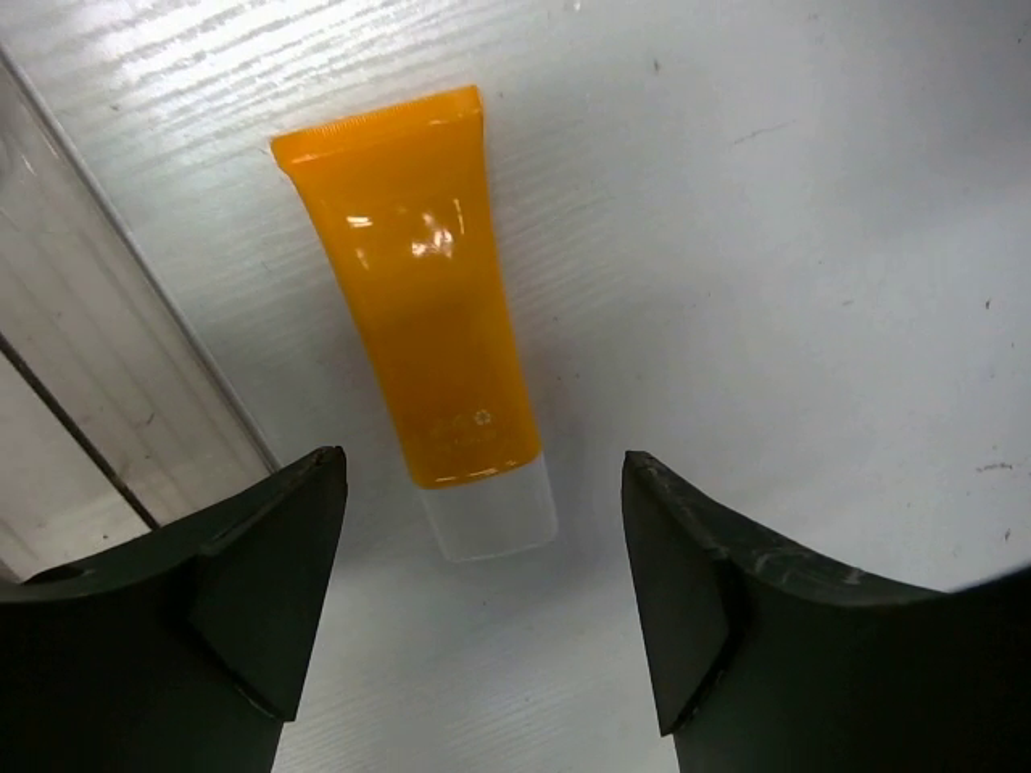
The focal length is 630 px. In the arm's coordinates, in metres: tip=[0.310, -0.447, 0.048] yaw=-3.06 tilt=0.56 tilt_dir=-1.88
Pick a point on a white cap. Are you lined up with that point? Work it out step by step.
White cap: pixel (488, 511)
Going straight down, the gripper lands at: (473, 445)
Gap right in the picture ≈ 0.004 m
Gap up in the picture ≈ -0.020 m
Picture right, in the arm's axes = (cos(yaw), sin(yaw)) = (cos(-3.06), sin(-3.06)) = (-0.997, -0.082)
Picture up, in the arm's axes = (-sin(yaw), cos(yaw)) = (0.082, -0.997)
Move = gap right · picture right + gap up · picture up = 0.004 · (-0.997, -0.082) + (-0.020) · (0.082, -0.997) = (-0.006, 0.020) m
New position = tip + move = (0.310, -0.447) + (-0.006, 0.020) = (0.304, -0.427) m
Length of the move = √((-0.006)² + 0.020²) = 0.021 m
Lined up (within 0.02 m)? 0.021 ≥ 0.02, so no
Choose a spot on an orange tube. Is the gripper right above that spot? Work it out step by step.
Orange tube: pixel (422, 292)
Going straight down, the gripper lands at: (473, 445)
Gap right in the picture ≈ -0.010 m
Gap up in the picture ≈ 0.039 m
Picture right, in the arm's axes = (cos(yaw), sin(yaw)) = (cos(-3.06), sin(-3.06)) = (-0.997, -0.082)
Picture up, in the arm's axes = (-sin(yaw), cos(yaw)) = (0.082, -0.997)
Move = gap right · picture right + gap up · picture up = -0.010 · (-0.997, -0.082) + 0.039 · (0.082, -0.997) = (0.013, -0.038) m
New position = tip + move = (0.310, -0.447) + (0.013, -0.038) = (0.323, -0.485) m
Length of the move = √(0.013² + (-0.038)²) = 0.040 m
Lined up (within 0.02 m)? 0.040 ≥ 0.02, so no
